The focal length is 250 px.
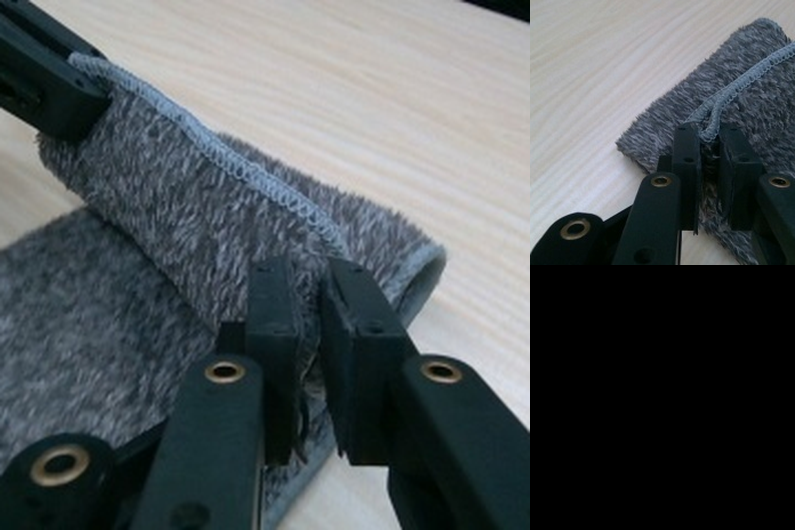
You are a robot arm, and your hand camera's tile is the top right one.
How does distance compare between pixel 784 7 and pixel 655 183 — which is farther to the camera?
pixel 784 7

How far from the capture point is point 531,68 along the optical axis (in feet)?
0.765

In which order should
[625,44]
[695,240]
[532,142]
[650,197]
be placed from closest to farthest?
1. [650,197]
2. [695,240]
3. [532,142]
4. [625,44]

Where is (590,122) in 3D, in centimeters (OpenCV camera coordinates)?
(-5.5, -0.7, 19.6)

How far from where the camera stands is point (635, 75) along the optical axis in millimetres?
218

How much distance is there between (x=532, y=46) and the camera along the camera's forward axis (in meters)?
0.251

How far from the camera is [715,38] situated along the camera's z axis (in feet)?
0.775

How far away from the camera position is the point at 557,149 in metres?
0.186

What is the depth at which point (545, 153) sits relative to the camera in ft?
0.607

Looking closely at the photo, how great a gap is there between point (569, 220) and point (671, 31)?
0.222m

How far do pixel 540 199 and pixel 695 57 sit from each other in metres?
0.166

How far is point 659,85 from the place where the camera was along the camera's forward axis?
210 mm

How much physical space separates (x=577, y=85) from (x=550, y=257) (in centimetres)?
18.3

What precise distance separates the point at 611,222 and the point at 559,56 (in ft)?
0.697

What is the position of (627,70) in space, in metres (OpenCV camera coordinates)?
(-0.030, -0.055, 0.223)

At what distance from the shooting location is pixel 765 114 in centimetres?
10.0

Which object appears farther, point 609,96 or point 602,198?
point 609,96

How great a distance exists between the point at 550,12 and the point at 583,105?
0.145 meters

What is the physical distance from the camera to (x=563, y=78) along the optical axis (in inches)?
8.80

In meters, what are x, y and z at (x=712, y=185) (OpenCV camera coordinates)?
(0.019, 0.021, 0.095)

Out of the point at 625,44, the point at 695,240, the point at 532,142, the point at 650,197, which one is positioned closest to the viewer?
the point at 650,197

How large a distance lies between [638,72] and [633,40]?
0.145 feet

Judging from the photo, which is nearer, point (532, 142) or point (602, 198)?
point (602, 198)
